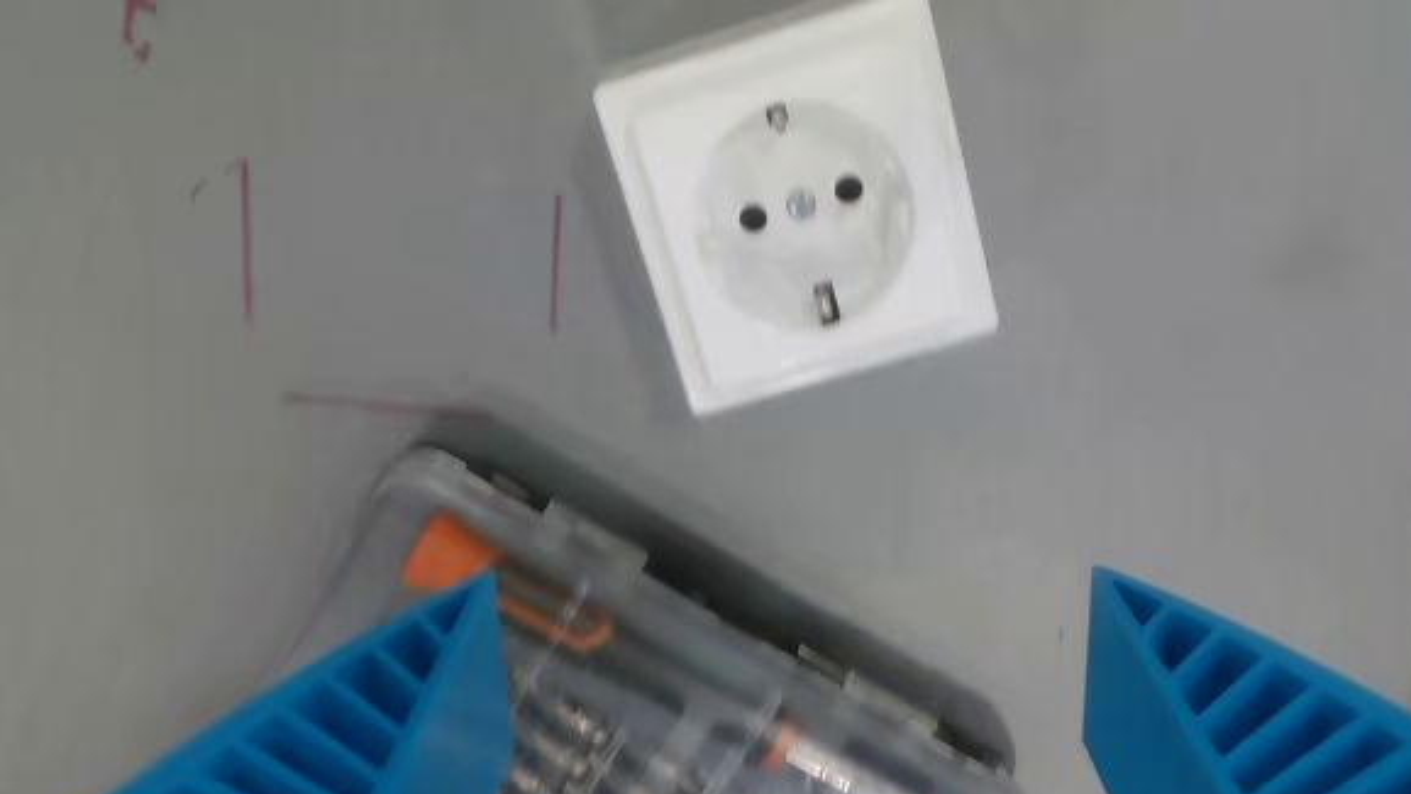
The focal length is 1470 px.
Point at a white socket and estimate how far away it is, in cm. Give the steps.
Location: (789, 164)
Edge pixels: (644, 244), (961, 154)
Size in pixels = √((961 − 644)² + (244 − 154)²) = 330 px
Physical size ≈ 6.0 cm
Depth = focal length × physical size ÷ size in pixels = 1470 × 6.0 ÷ 330 = 26.7 cm
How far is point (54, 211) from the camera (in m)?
0.316
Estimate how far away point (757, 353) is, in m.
0.279
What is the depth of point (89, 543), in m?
0.345
